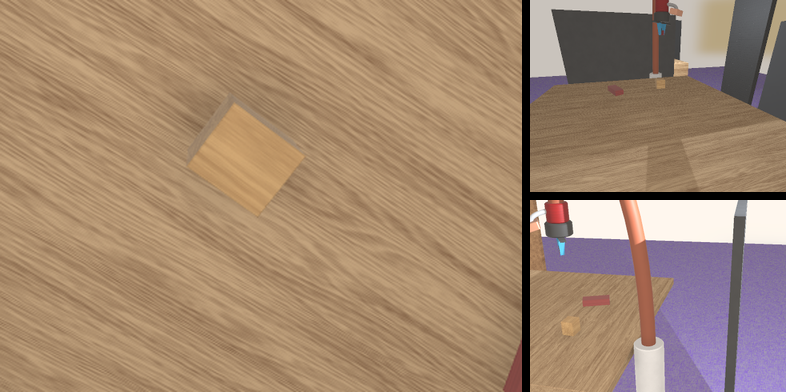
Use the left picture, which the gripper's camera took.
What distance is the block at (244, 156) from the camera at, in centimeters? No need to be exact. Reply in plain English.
The camera is separated from the block at (244, 156) by 31 cm.
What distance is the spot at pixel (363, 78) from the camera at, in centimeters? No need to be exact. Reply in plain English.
The camera is separated from the spot at pixel (363, 78) by 35 cm.
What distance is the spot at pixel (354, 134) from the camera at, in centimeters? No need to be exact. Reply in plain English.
The camera is separated from the spot at pixel (354, 134) by 36 cm.
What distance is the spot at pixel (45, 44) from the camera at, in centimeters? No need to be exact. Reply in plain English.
The camera is separated from the spot at pixel (45, 44) by 33 cm.
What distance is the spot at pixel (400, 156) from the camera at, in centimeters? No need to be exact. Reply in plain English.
The camera is separated from the spot at pixel (400, 156) by 37 cm.
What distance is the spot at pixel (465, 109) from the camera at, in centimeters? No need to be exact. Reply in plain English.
The camera is separated from the spot at pixel (465, 109) by 36 cm.
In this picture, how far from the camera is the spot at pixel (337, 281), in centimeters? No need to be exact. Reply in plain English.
The scene depth at the spot at pixel (337, 281) is 38 cm.
